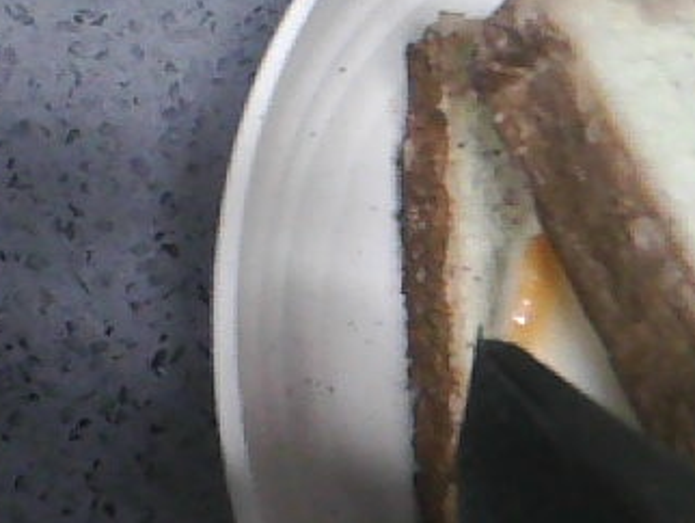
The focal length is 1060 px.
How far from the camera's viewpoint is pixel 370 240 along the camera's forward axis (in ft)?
0.595

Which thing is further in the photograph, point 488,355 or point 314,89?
point 314,89

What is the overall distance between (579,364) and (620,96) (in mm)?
41

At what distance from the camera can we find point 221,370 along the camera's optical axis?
141mm

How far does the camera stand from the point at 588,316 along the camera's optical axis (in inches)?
6.31

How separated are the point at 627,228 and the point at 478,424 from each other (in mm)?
51

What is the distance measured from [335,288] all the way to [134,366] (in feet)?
0.117

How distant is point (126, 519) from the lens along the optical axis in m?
0.159

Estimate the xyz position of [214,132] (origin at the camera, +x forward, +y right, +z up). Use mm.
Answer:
(174, -22, 21)

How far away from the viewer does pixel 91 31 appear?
0.546ft

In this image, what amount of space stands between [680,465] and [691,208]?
6.8 centimetres

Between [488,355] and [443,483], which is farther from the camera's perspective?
[443,483]

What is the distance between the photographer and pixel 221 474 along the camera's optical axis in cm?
16.7

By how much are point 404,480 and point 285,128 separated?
6.0 cm

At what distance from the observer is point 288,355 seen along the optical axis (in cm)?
16.8

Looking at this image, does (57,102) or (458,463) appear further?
(57,102)

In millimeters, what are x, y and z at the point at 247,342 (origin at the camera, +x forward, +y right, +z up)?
(150, -14, -11)

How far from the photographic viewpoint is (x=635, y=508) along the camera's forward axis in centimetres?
8.5

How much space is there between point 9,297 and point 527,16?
86 mm

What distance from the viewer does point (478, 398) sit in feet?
0.367

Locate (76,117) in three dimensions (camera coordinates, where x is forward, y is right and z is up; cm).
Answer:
(16.3, -4.3, 2.3)
